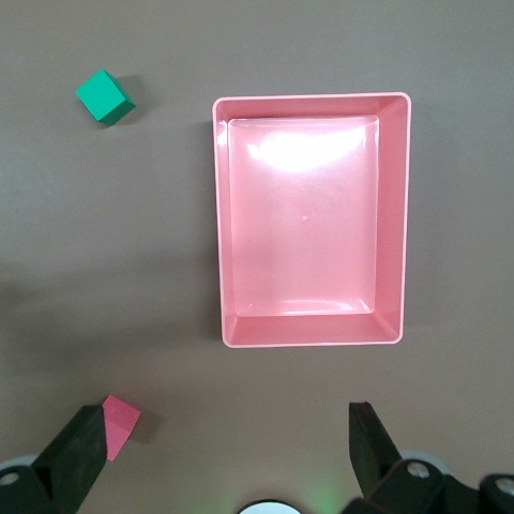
In this image, how far are the gripper's fingertips from the pink bin near <312, 334>? Report lengths in inches. I estimate 17.0 in.
